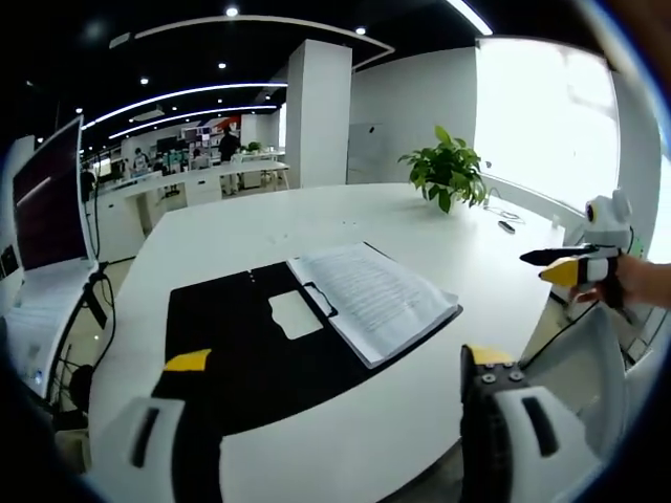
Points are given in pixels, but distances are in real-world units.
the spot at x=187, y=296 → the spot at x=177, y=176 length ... 281.5 cm
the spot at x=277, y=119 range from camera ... 599.8 cm
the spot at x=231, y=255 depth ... 50.6 cm
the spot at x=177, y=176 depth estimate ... 222.3 cm
